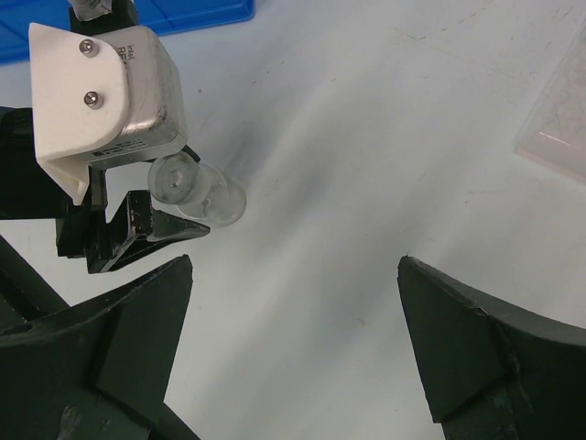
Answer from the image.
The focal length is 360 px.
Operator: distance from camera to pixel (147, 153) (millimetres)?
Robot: Estimated at 147 mm.
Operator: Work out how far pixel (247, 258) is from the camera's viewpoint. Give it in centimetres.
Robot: Pixel (247, 258) sits about 31.9 cm away.
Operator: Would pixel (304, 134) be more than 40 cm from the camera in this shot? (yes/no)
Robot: no
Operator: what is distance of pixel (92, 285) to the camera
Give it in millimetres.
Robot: Depth: 351 mm.
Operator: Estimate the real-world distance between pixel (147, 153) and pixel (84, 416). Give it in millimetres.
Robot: 101 mm or so.
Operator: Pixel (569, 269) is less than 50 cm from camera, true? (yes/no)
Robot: yes
